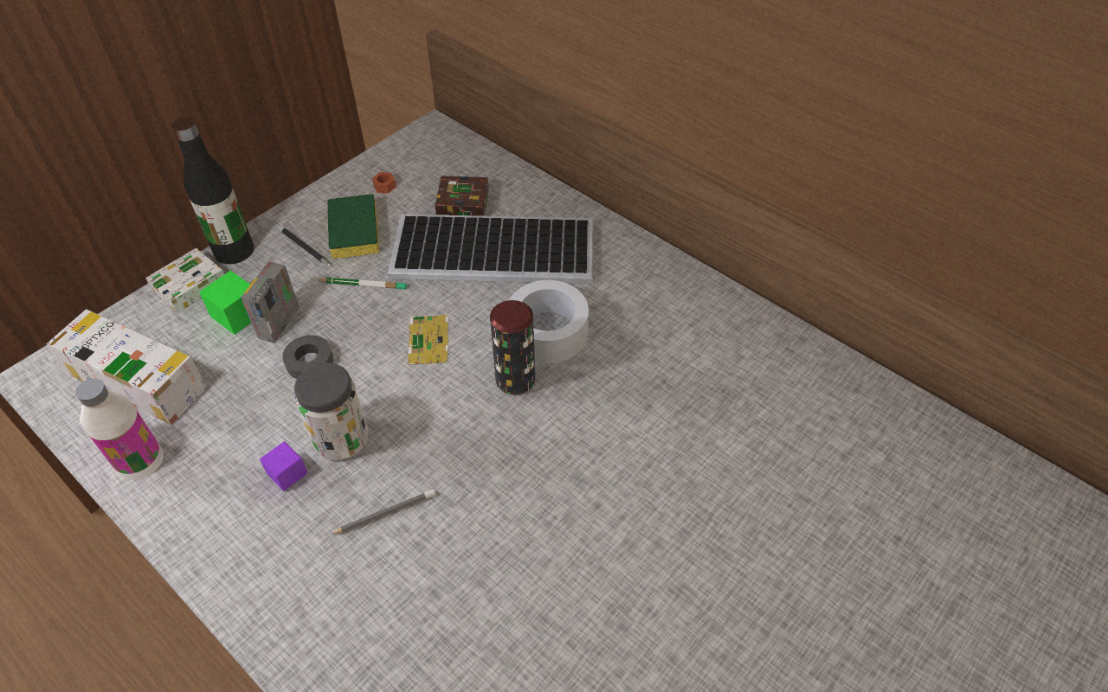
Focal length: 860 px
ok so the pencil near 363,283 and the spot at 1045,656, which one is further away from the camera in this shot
the pencil near 363,283

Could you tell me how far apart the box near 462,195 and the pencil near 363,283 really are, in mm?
217 mm

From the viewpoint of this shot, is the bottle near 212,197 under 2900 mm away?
yes

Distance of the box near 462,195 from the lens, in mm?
1350 mm

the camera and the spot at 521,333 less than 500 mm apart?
no

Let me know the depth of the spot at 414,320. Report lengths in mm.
1220 mm

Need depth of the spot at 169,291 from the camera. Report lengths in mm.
1221 mm

